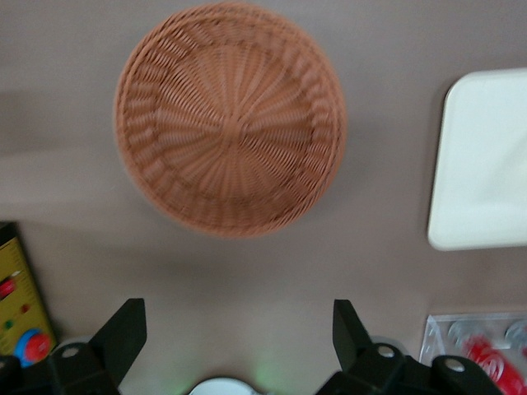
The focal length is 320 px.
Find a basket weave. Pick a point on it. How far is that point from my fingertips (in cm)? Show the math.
Where the fingertips would meet: at (242, 304), depth ~ 16.3 cm
Basket weave: at (231, 110), depth ~ 43.5 cm
Ahead = object depth - fingertip depth = 43.5 - 16.3 = 27.2 cm
Right of the fingertips ~ -3.4 cm
Down from the fingertips ~ -17.7 cm
Distance = sqrt(ahead**2 + right**2 + down**2) = sqrt(27.2**2 + (-3.4)**2 + (-17.7)**2) = 32.6 cm
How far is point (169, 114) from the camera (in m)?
0.438
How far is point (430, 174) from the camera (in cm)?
48.1
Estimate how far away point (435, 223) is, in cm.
50.7
